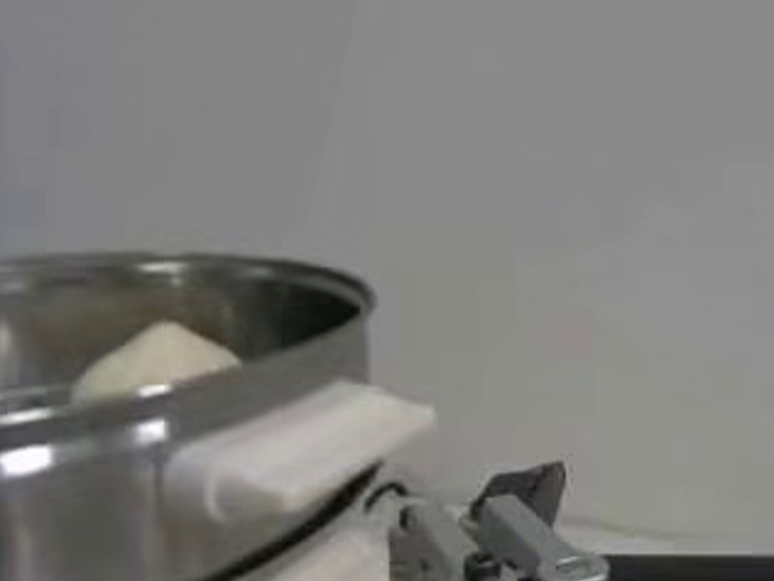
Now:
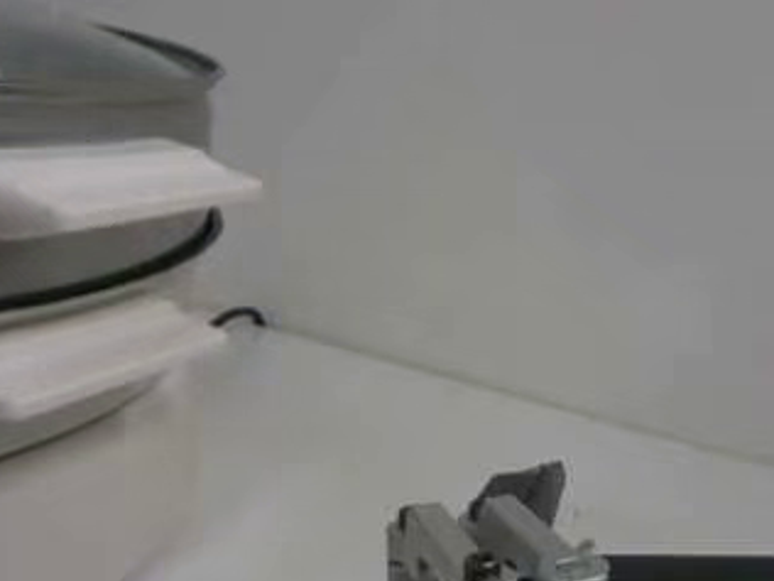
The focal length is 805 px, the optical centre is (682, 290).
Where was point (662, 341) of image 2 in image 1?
out of view
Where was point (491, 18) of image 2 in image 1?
[585, 176]
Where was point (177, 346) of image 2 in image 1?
[374, 579]
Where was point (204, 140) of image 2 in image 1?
[365, 367]
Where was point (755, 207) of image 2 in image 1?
out of view
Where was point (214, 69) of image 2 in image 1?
[367, 297]
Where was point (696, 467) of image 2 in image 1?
out of view
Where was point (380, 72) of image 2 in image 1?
[488, 241]
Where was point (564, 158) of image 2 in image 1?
[674, 296]
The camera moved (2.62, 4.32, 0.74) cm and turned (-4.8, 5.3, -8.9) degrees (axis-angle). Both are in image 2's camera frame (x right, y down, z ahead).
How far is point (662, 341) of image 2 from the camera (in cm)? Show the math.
Same point in image 1: out of view, so can't triangulate
Depth ≈ 56.8 cm
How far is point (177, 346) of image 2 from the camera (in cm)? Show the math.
Same point in image 1: (374, 579)
Lens distortion: small
Corrected for the turn = (374, 579) rotated by (4.8, -5.3, 8.9) degrees = (257, 458)
Disparity in y = 458 − 346 = 112 px
Pixels from centre = 458 − 290 = 168 px
Depth = (focal length × move down − pixels from centre × move ahead) ÷ disparity = (805 × 4.32 − 168 × 0.74) ÷ 112 = (3477.6 − 124.32) ÷ 112 = 3353.28 ÷ 112 = 29.9 cm
